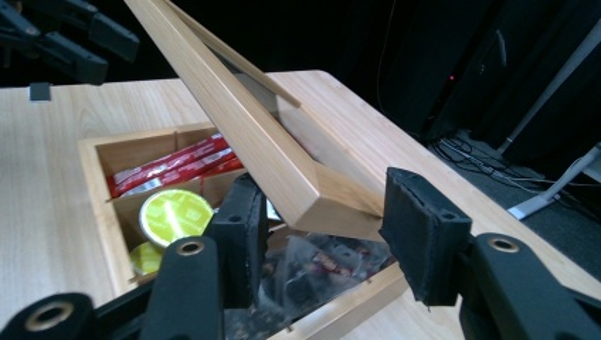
farther target (point 563,160, point 364,221): point 563,160
direct distance point 481,285–point 124,101: 49.1cm
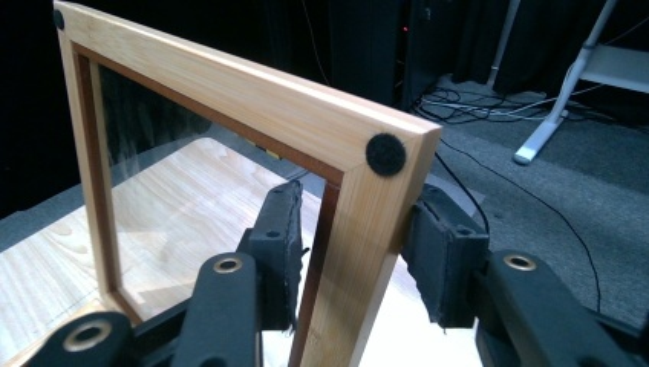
farther target (point 435,17, point 39,334): point 435,17
direct distance point 562,135–point 435,17: 82.3cm
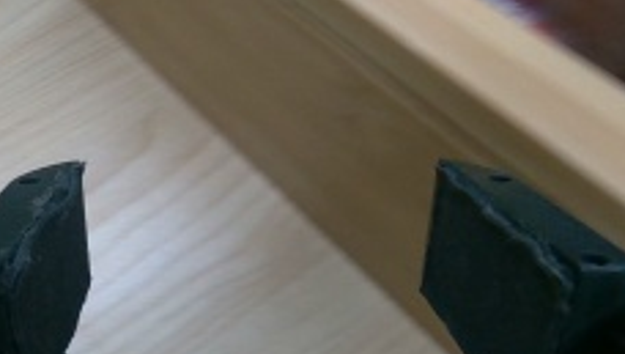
farther target (point 39,42, point 113,248): point 39,42
direct distance point 275,273–point 113,248: 5.3cm
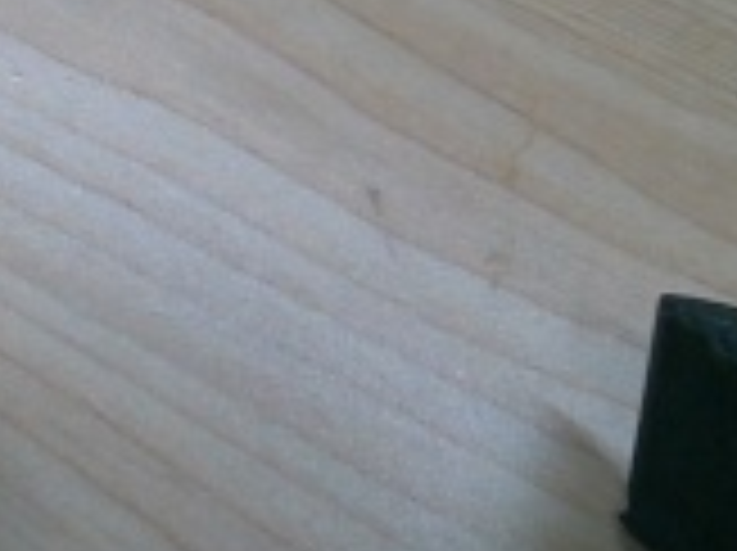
farther target (point 282,74, point 567,494): point 282,74
direct distance point 585,155–point 558,539: 5.0cm
